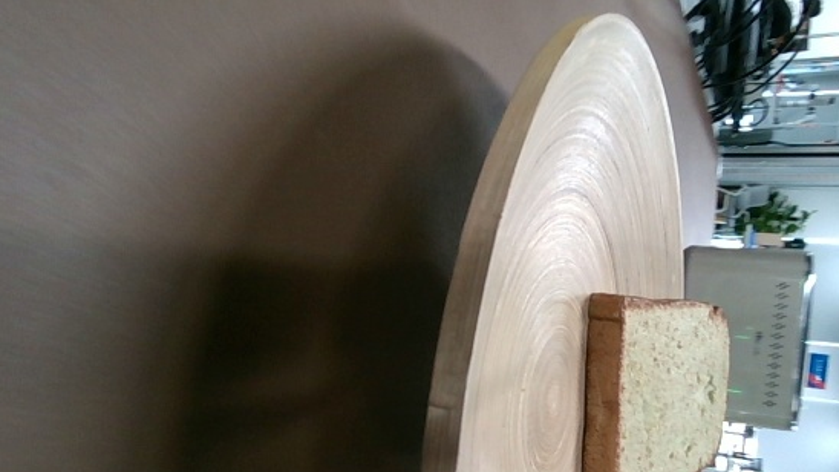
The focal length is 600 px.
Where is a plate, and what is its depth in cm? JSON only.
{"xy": [525, 350], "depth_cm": 23.3}
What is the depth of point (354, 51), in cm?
17.7
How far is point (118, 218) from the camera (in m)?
0.12
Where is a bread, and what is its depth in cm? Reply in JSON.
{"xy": [662, 408], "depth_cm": 31.3}
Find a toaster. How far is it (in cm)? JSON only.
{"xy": [754, 334], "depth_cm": 77.8}
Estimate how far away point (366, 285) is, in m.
0.19
